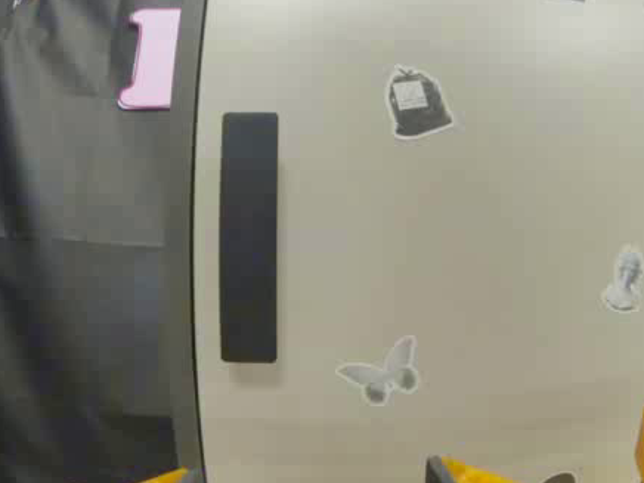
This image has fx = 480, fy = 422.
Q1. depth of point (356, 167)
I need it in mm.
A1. 258 mm.

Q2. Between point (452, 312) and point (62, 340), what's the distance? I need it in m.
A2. 0.867 m.

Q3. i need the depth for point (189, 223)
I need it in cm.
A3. 26.0 cm.

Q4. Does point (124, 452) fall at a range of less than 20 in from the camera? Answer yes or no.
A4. No.

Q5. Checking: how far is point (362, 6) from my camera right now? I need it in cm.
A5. 26.0 cm.

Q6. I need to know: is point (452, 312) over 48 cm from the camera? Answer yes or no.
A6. No.

